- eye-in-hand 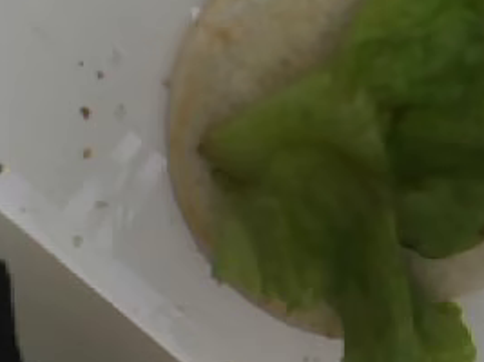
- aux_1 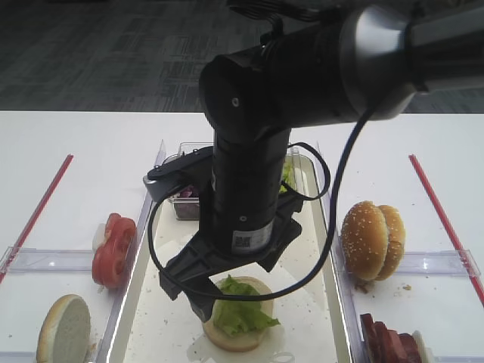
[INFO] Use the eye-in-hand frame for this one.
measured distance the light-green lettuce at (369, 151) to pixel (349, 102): 0.9 centimetres
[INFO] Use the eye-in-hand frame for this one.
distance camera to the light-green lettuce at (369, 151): 15.3 centimetres
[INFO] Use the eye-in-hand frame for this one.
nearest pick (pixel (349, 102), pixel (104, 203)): pixel (349, 102)
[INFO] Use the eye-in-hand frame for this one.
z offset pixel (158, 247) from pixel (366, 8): 4.8 centimetres
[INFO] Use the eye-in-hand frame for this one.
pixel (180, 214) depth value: 20.1 centimetres
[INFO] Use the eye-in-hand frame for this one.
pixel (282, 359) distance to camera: 21.4 centimetres
